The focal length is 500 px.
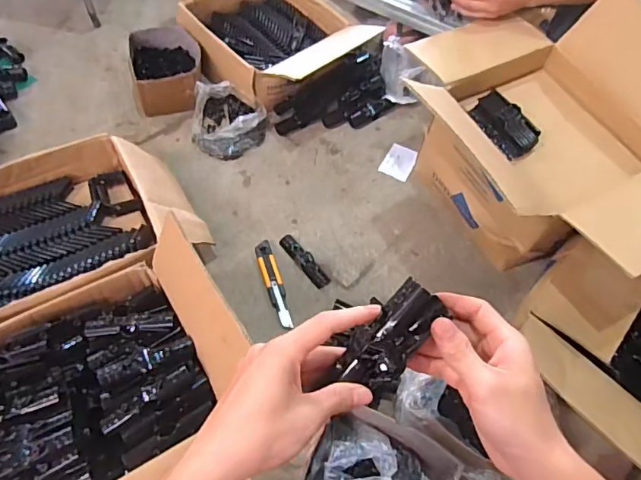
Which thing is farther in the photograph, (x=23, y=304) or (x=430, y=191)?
(x=430, y=191)

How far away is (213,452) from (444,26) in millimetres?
1157

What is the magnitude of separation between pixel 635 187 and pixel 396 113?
552mm

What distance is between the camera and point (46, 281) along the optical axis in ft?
2.815

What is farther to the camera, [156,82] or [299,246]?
[156,82]

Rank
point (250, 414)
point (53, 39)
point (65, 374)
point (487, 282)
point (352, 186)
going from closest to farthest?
point (250, 414), point (65, 374), point (487, 282), point (352, 186), point (53, 39)

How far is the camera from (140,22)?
53.16 inches

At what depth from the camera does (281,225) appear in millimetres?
1038

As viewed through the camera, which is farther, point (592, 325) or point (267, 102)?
point (267, 102)

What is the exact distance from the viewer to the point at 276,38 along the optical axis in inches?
49.00

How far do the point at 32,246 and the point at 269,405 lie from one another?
0.744m

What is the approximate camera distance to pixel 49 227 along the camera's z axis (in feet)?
3.053

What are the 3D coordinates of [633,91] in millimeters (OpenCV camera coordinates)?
(558, -265, 900)

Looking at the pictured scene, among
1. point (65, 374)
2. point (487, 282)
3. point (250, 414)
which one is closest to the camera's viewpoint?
point (250, 414)

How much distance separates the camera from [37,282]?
85.3cm

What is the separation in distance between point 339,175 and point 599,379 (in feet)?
2.073

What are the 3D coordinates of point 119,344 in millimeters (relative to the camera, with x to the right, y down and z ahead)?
(-302, 157, 758)

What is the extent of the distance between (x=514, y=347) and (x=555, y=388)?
0.355m

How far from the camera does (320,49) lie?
1.118 metres

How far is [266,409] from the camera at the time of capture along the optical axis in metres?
0.344

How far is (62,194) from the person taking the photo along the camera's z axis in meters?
0.984

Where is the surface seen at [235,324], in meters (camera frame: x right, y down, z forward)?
(-0.110, 0.109, 0.648)

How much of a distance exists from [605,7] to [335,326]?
0.877m
